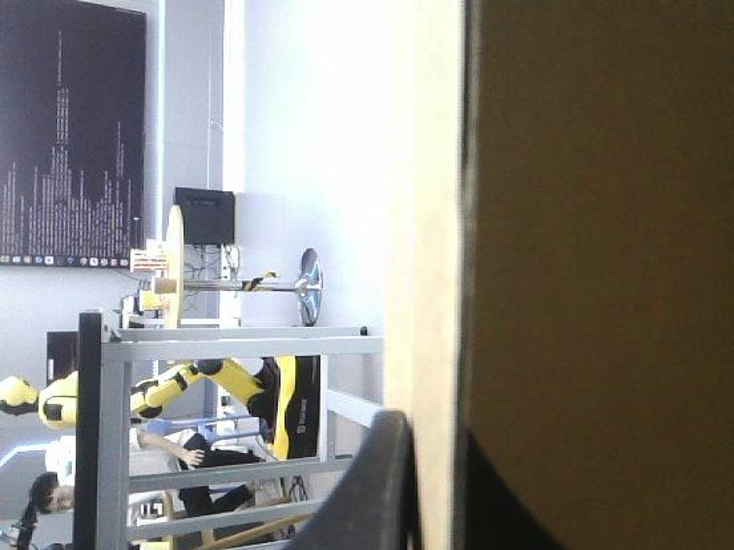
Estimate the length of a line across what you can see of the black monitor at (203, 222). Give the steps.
Physical size ≈ 43.0 cm
Edges: (203, 243), (205, 190)
Size in the image = √((205 − 203)² + (243 − 190)²) = 53 px
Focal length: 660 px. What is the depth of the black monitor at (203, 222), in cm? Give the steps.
Depth = focal length × physical size ÷ size in the image = 660 × 43.0 ÷ 53 = 535.5 cm
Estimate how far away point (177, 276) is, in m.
3.436
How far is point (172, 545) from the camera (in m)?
3.228
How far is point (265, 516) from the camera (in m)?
3.374
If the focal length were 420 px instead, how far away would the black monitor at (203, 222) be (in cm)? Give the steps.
Depth = focal length × physical size ÷ size in the image = 420 × 43.0 ÷ 53 = 340.8 cm
